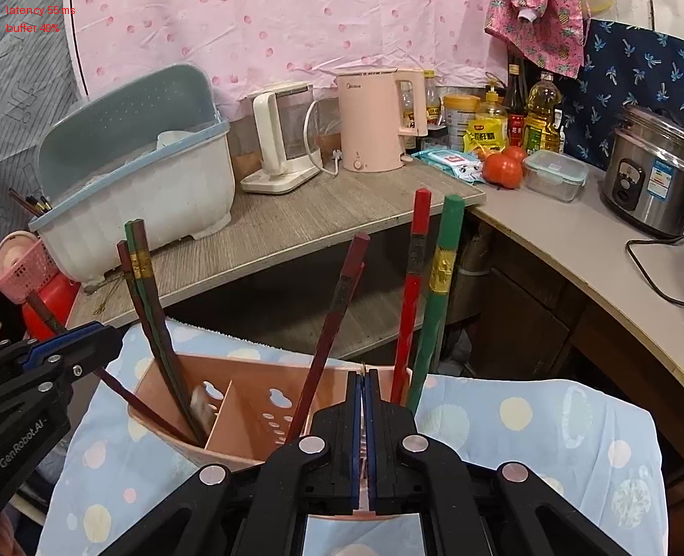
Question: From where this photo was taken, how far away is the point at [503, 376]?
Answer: 84.0 cm

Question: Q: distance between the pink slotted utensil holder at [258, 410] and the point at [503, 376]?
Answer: 84.5 cm

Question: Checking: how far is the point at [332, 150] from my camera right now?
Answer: 78.5 cm

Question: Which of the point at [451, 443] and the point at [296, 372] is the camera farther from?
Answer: the point at [451, 443]

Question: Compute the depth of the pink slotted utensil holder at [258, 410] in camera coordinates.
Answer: 23.0 cm

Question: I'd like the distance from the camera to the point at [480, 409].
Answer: 26.2 cm

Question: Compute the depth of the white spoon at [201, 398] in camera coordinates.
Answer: 22.7 cm

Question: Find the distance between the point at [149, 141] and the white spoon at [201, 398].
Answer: 61.9 cm

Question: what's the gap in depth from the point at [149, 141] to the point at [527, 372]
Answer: 15.9 cm

